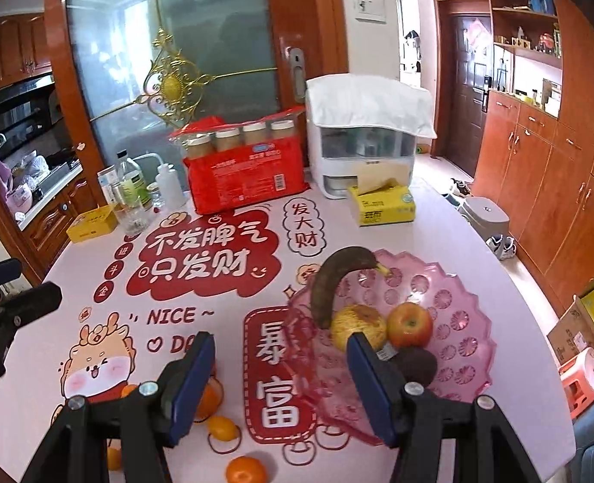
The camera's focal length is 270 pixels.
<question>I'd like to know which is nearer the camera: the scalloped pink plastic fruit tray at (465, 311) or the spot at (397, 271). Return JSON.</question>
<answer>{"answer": "scalloped pink plastic fruit tray at (465, 311)"}</answer>
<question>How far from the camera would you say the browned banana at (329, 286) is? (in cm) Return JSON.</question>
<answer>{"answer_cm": 33.0}</answer>
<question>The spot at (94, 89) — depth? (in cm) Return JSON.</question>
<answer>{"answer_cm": 53.3}</answer>
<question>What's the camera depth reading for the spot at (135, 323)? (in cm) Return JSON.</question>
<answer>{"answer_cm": 38.3}</answer>
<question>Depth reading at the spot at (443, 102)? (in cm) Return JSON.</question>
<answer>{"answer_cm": 248.3}</answer>
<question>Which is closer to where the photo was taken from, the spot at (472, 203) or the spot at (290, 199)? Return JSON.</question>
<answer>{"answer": "spot at (290, 199)"}</answer>
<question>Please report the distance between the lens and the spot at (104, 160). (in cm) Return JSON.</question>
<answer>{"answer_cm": 67.5}</answer>
